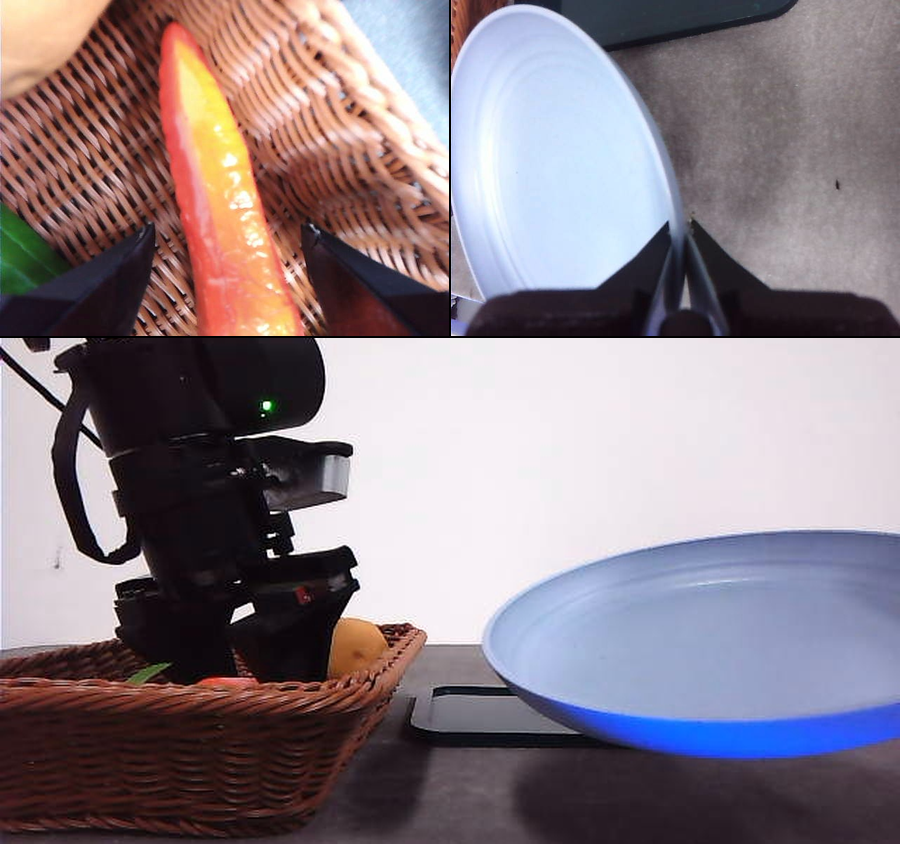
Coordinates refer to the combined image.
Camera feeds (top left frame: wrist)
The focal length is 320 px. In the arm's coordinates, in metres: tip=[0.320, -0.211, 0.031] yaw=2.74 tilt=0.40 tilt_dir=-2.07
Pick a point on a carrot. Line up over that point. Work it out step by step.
Carrot: pixel (217, 210)
Going straight down, the gripper lands at: (228, 227)
Gap right in the picture ≈ -0.005 m
Gap up in the picture ≈ 0.012 m
Picture right, in the arm's axes = (cos(yaw), sin(yaw)) = (cos(2.74), sin(2.74)) = (-0.920, 0.391)
Picture up, in the arm's axes = (-sin(yaw), cos(yaw)) = (-0.391, -0.920)
Move = gap right * picture right + gap up * picture up = -0.005 * (-0.920, 0.391) + 0.012 * (-0.391, -0.920) = (0.000, -0.013) m
New position = tip + move = (0.320, -0.211) + (0.000, -0.013) = (0.320, -0.224) m
Length of the move = sqrt(0.000^2 + (-0.013)^2) = 0.013 m
Lined up before moving (within 0.02 m)? 0.013 < 0.02, so yes
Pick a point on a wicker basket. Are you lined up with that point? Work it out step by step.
Wicker basket: pixel (351, 140)
Going straight down, the gripper lands at: (228, 227)
Gap right in the picture ≈ 0.039 m
Gap up in the picture ≈ 0.035 m
Picture right, in the arm's axes = (cos(yaw), sin(yaw)) = (cos(2.74), sin(2.74)) = (-0.920, 0.391)
Picture up, in the arm's axes = (-sin(yaw), cos(yaw)) = (-0.391, -0.920)
Move = gap right * picture right + gap up * picture up = 0.039 * (-0.920, 0.391) + 0.035 * (-0.391, -0.920) = (-0.050, -0.017) m
New position = tip + move = (0.320, -0.211) + (-0.050, -0.017) = (0.270, -0.228) m
Length of the move = sqrt((-0.050)^2 + (-0.017)^2) = 0.053 m
Lined up (within 0.02 m)? 0.053 >= 0.02, so no
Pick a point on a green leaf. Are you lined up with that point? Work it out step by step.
Green leaf: pixel (22, 253)
Going straight down, the gripper lands at: (228, 227)
Gap right in the picture ≈ -0.074 m
Gap up in the picture ≈ -0.003 m
Picture right, in the arm's axes = (cos(yaw), sin(yaw)) = (cos(2.74), sin(2.74)) = (-0.920, 0.391)
Picture up, in the arm's axes = (-sin(yaw), cos(yaw)) = (-0.391, -0.920)
Move = gap right * picture right + gap up * picture up = -0.074 * (-0.920, 0.391) + (-0.003) * (-0.391, -0.920) = (0.069, -0.026) m
New position = tip + move = (0.320, -0.211) + (0.069, -0.026) = (0.389, -0.237) m
Length of the move = sqrt(0.069^2 + (-0.026)^2) = 0.074 m
Lined up (within 0.02 m)? 0.074 >= 0.02, so no
